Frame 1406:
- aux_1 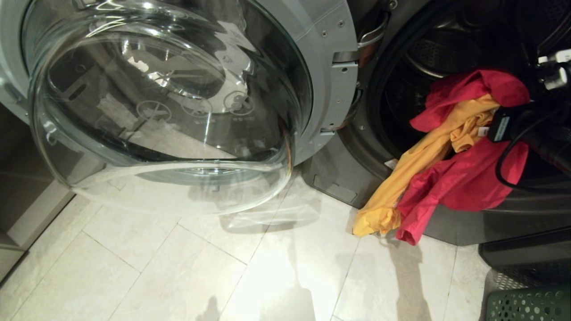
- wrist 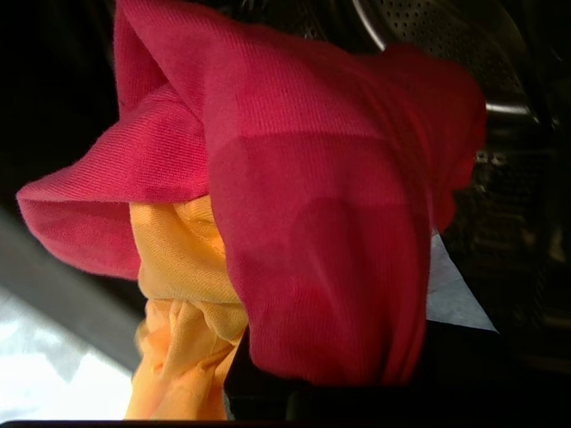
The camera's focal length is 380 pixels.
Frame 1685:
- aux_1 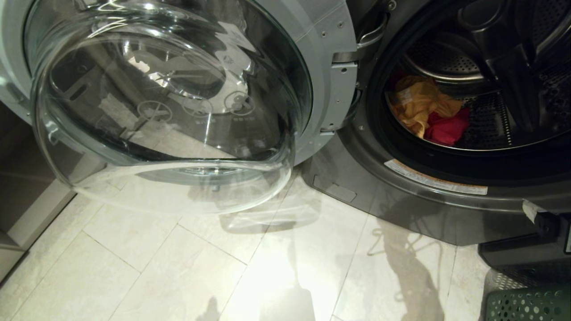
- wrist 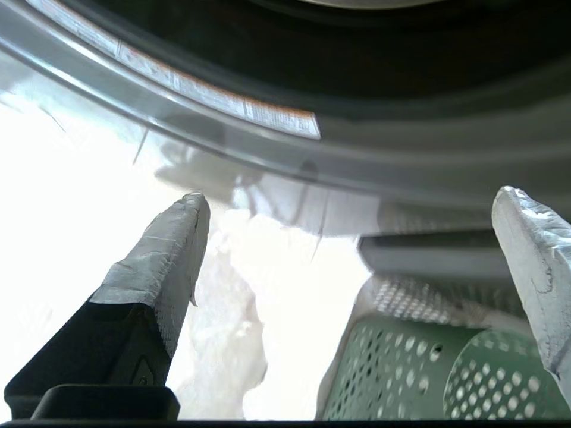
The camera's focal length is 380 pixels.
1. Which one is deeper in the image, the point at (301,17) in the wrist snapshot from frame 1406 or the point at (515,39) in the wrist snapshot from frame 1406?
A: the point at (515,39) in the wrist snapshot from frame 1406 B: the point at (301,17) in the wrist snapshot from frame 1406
B
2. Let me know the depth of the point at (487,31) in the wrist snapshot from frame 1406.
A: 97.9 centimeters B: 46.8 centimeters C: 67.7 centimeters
B
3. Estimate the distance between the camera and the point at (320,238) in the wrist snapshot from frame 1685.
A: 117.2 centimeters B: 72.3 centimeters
B
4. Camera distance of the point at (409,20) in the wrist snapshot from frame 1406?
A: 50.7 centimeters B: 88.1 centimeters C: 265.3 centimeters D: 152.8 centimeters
A
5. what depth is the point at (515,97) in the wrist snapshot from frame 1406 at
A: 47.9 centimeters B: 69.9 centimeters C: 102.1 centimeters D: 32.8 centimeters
A
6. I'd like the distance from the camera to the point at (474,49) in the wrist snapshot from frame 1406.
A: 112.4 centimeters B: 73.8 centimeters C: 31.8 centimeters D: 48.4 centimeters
D
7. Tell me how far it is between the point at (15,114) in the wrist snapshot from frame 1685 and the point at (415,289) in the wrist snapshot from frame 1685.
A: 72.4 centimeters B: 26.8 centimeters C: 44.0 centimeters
A
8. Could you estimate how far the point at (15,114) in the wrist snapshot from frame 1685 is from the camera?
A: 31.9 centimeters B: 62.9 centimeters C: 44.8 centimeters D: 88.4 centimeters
B
